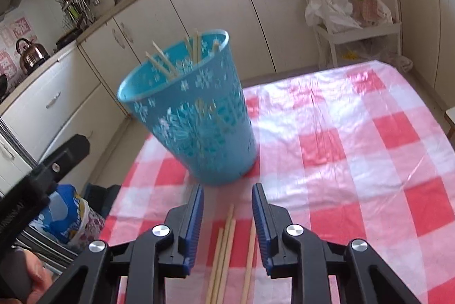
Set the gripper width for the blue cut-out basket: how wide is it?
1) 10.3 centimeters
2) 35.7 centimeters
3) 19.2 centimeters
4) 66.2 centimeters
1
